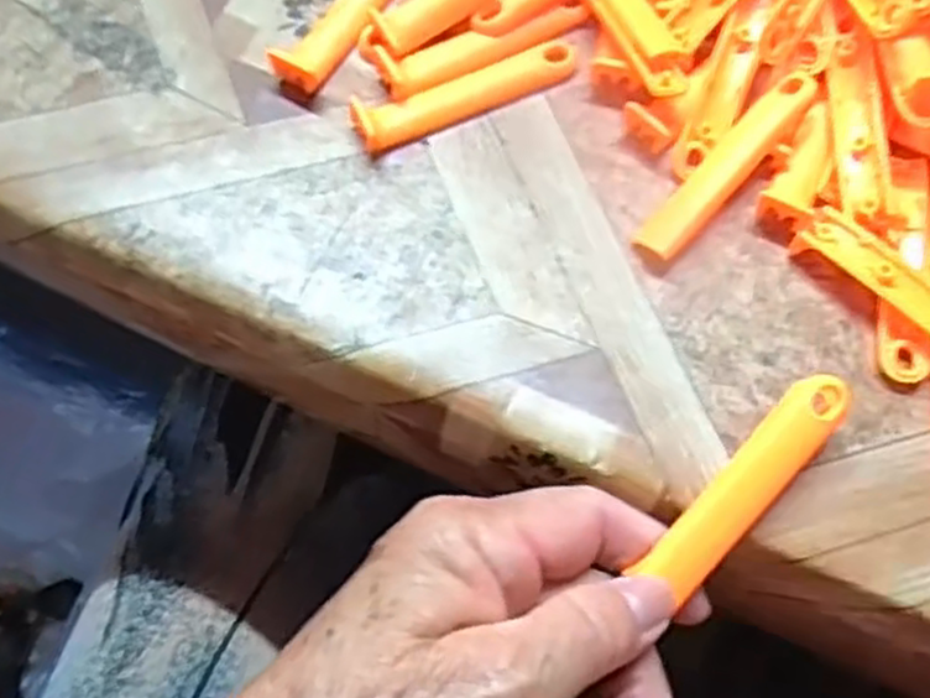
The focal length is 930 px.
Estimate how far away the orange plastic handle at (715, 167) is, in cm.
28.6
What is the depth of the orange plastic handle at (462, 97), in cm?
29.5
